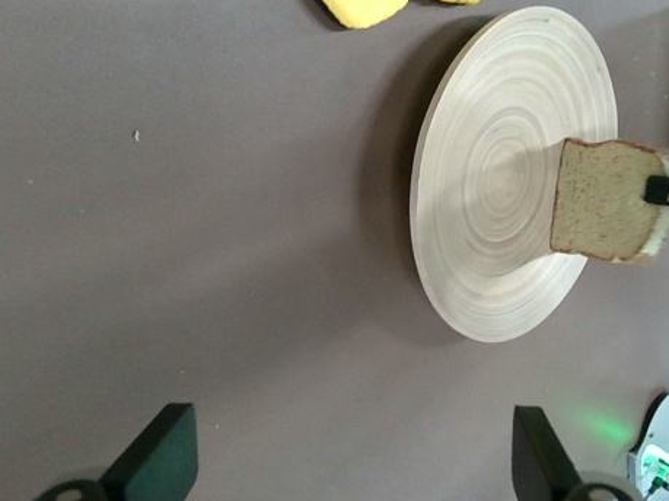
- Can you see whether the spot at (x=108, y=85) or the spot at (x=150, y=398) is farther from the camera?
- the spot at (x=150, y=398)
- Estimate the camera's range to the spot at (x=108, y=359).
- 35.1 cm
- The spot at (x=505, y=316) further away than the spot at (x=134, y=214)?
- yes
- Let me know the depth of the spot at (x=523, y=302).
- 54.5 cm
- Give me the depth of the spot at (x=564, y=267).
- 57.0 cm
